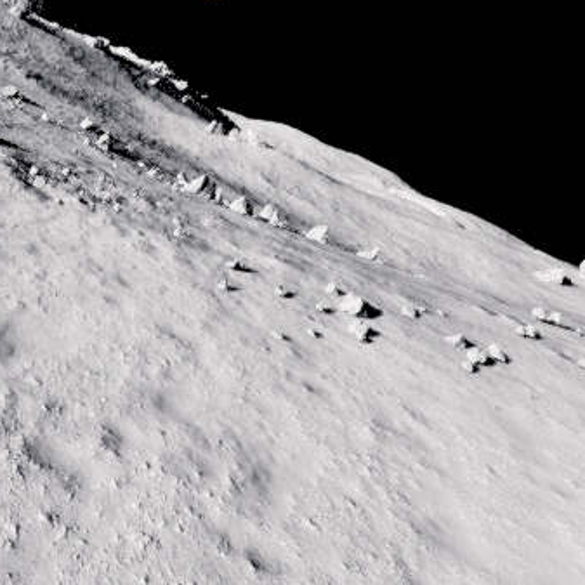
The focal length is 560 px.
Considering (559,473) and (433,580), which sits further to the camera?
(559,473)

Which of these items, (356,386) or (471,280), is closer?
(356,386)

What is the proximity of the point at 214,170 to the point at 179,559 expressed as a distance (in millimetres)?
64559

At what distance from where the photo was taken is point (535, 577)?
8.55 m

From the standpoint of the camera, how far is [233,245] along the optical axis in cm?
1796

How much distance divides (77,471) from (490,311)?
15933mm

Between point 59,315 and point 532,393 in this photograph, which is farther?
point 532,393

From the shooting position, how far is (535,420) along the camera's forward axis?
41.9ft

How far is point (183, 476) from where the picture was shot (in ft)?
24.3

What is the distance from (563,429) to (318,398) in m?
5.43

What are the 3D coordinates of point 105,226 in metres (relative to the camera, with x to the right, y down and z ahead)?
(-5.29, -1.84, 14.97)

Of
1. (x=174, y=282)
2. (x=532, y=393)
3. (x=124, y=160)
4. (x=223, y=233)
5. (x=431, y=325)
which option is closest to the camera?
(x=174, y=282)

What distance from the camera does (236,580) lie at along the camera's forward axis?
6432mm

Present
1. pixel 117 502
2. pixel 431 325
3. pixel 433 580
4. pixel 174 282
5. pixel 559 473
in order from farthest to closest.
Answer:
pixel 431 325 > pixel 174 282 > pixel 559 473 > pixel 433 580 > pixel 117 502

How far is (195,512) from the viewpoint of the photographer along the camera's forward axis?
22.9ft

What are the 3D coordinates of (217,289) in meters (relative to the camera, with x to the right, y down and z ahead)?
(-1.86, -0.12, 13.61)

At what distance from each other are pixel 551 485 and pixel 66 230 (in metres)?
11.2

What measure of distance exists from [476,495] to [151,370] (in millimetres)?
5264

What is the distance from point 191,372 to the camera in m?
9.64

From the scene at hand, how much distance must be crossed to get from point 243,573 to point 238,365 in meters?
4.25

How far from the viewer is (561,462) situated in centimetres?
1151

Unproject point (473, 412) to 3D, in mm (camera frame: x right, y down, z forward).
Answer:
(3355, 2195, 12185)

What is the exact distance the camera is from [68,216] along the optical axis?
14.6 m
